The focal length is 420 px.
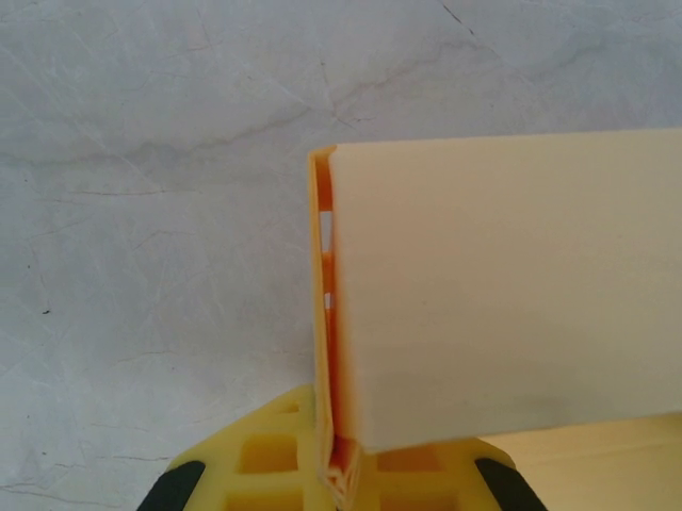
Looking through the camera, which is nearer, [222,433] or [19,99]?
[222,433]

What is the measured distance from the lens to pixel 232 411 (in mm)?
142

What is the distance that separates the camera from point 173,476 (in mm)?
58

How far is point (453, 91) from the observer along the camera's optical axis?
0.168 meters

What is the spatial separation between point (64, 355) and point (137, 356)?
23 millimetres

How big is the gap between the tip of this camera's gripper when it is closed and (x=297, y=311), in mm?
60

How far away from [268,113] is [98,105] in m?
0.061

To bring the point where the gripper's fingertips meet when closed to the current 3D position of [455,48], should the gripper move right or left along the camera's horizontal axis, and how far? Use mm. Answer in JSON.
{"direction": "right", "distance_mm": 49}

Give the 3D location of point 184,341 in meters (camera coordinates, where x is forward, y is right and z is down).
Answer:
(0.143, -0.051, 0.029)

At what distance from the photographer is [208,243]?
5.83 inches

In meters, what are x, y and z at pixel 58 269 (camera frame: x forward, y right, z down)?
(0.141, -0.094, 0.004)

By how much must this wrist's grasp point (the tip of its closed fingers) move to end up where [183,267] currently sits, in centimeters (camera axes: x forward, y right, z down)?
(5.3, -5.4, -3.1)

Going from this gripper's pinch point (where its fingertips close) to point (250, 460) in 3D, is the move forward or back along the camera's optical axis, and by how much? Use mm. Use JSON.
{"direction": "back", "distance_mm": 24}

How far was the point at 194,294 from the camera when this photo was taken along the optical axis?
0.476ft

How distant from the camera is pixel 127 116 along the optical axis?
0.494ft

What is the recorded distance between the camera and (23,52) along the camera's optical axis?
0.489 feet

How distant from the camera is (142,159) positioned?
0.149 metres

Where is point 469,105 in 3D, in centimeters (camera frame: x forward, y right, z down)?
(16.8, 5.4, -6.1)

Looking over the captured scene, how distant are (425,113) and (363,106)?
2.5 centimetres

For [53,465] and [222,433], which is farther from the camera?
[53,465]

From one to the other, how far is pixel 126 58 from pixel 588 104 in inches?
7.32

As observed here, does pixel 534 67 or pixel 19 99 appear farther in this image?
pixel 534 67

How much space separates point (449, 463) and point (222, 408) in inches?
3.90

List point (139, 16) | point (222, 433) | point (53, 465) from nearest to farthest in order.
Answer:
1. point (222, 433)
2. point (53, 465)
3. point (139, 16)

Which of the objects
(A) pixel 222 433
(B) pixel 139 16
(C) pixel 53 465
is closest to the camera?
(A) pixel 222 433

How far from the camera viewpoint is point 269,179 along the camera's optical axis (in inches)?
6.06

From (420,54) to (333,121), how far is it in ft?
0.155
